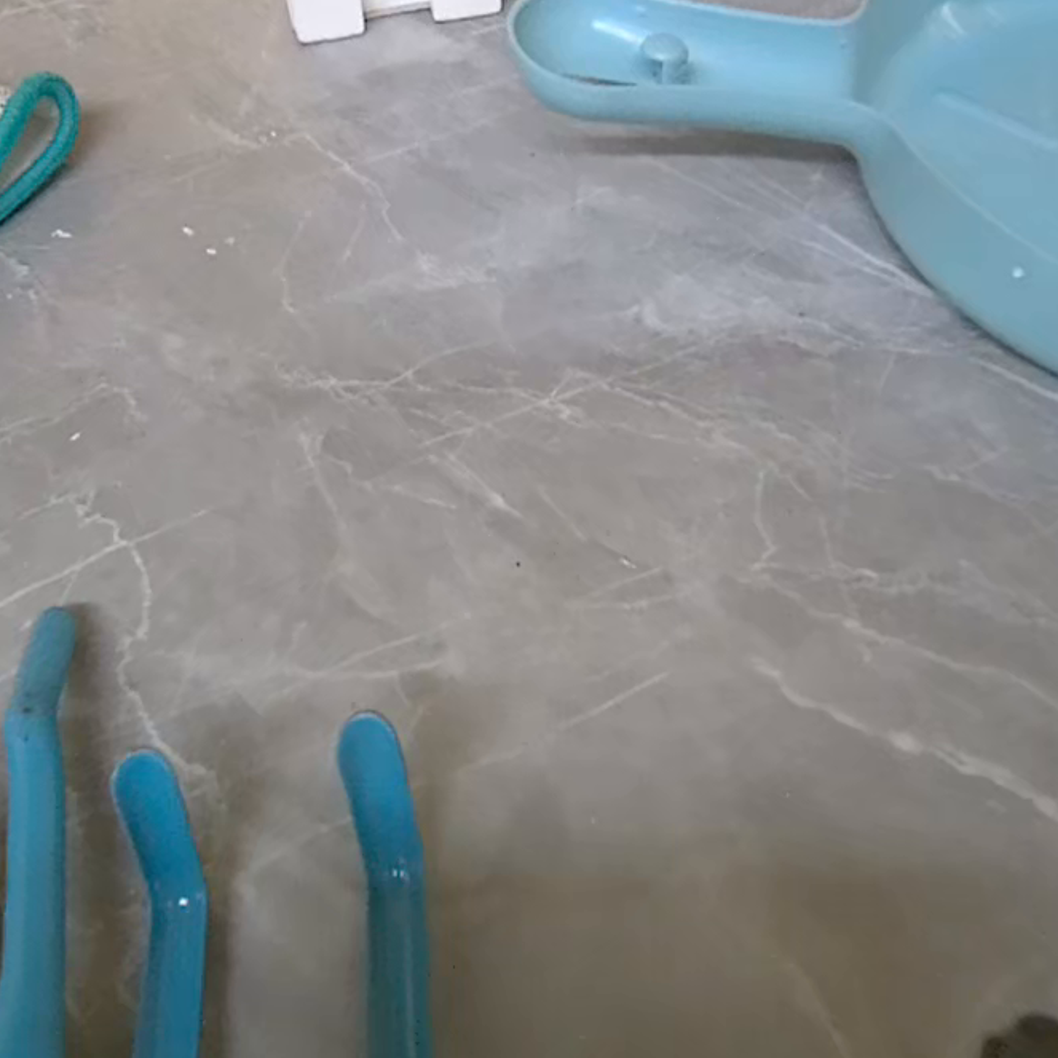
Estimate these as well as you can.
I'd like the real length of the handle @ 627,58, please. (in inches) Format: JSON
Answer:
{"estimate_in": 2.9}
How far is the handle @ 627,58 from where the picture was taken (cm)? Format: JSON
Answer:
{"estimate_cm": 23.1}
